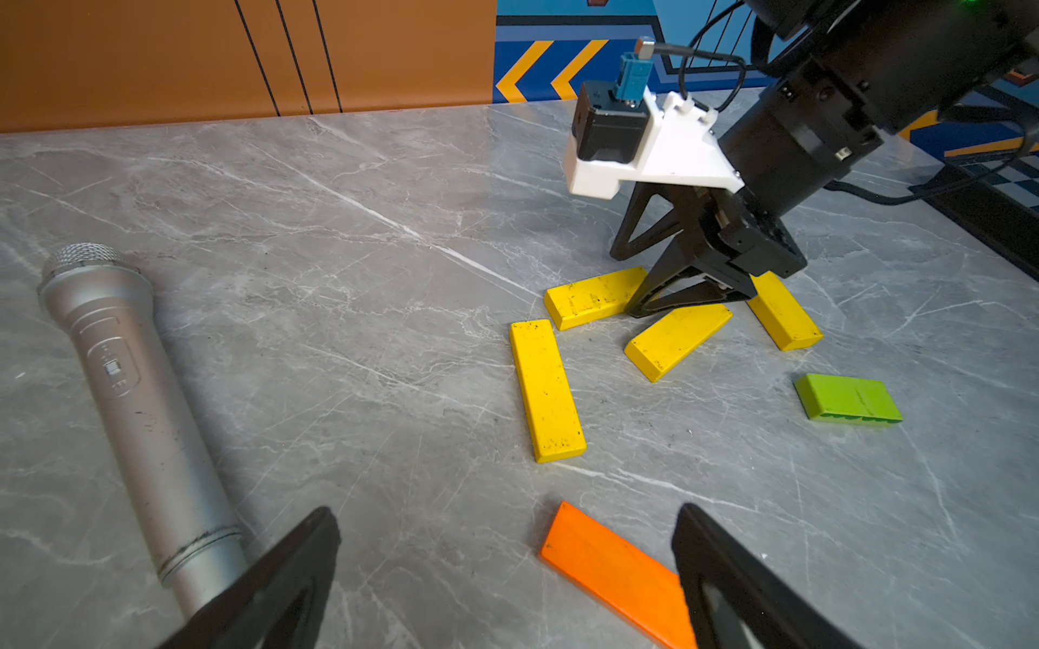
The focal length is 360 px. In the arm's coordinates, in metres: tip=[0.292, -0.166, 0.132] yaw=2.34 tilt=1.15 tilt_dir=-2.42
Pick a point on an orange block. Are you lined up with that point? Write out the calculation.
Orange block: pixel (597, 560)
Spot straight below the gripper: (482, 575)
Error right in the image: about 0.056 m
Error up in the image: about 0.005 m
Image right, in the arm's axes = (cos(yaw), sin(yaw)) = (cos(2.34), sin(2.34)) = (-0.696, 0.718)
Image up, in the arm's axes = (-sin(yaw), cos(yaw)) = (-0.718, -0.696)
Move = error right * image right + error up * image up = 0.056 * (-0.696, 0.718) + 0.005 * (-0.718, -0.696) = (-0.043, 0.037) m
Target = tip + move = (0.292, -0.166) + (-0.043, 0.037) = (0.249, -0.129) m
Distance to move = sqrt((-0.043)^2 + 0.037^2) = 0.057 m
Lined up (within 0.02 m)? 0.057 >= 0.02, so no
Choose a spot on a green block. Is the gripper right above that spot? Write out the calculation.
Green block: pixel (842, 399)
Spot straight below the gripper: (482, 575)
Error right in the image: about 0.245 m
Error up in the image: about 0.096 m
Image right, in the arm's axes = (cos(yaw), sin(yaw)) = (cos(2.34), sin(2.34)) = (-0.696, 0.718)
Image up, in the arm's axes = (-sin(yaw), cos(yaw)) = (-0.718, -0.696)
Move = error right * image right + error up * image up = 0.245 * (-0.696, 0.718) + 0.096 * (-0.718, -0.696) = (-0.239, 0.109) m
Target = tip + move = (0.292, -0.166) + (-0.239, 0.109) = (0.053, -0.057) m
Distance to move = sqrt((-0.239)^2 + 0.109^2) = 0.263 m
Lined up (within 0.02 m)? 0.263 >= 0.02, so no
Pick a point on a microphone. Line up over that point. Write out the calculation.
Microphone: pixel (95, 293)
Spot straight below the gripper: (482, 575)
Error right in the image: about -0.238 m
Error up in the image: about 0.125 m
Image right, in the arm's axes = (cos(yaw), sin(yaw)) = (cos(2.34), sin(2.34)) = (-0.696, 0.718)
Image up, in the arm's axes = (-sin(yaw), cos(yaw)) = (-0.718, -0.696)
Move = error right * image right + error up * image up = -0.238 * (-0.696, 0.718) + 0.125 * (-0.718, -0.696) = (0.076, -0.258) m
Target = tip + move = (0.292, -0.166) + (0.076, -0.258) = (0.368, -0.424) m
Distance to move = sqrt(0.076^2 + (-0.258)^2) = 0.269 m
Lined up to begin with (within 0.02 m)? 0.269 >= 0.02, so no
